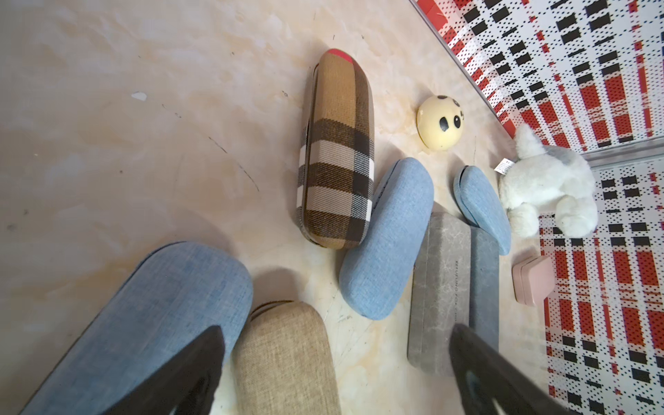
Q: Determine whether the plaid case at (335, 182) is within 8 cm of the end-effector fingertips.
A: no
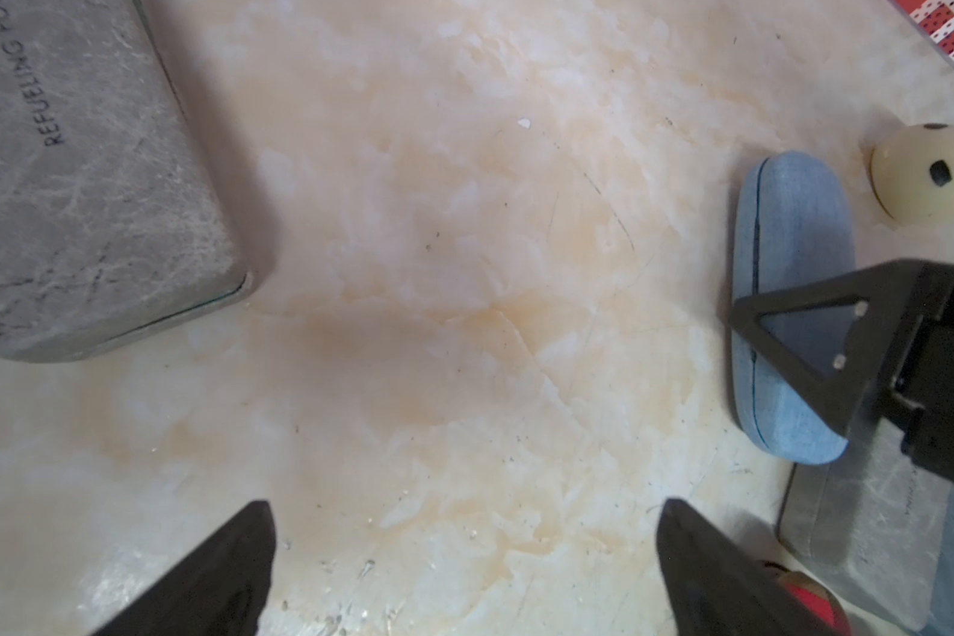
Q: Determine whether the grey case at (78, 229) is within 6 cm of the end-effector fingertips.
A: no
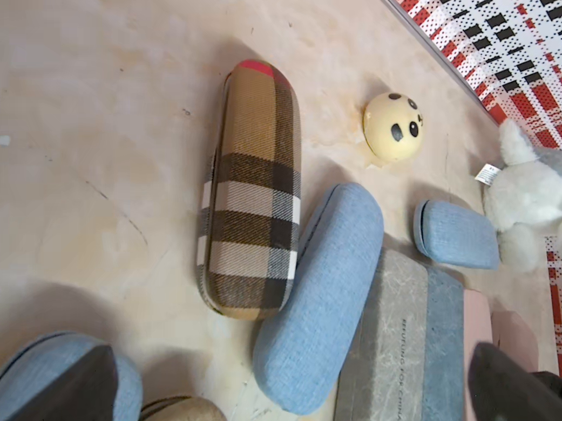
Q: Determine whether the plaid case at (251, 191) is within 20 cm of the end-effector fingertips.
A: yes
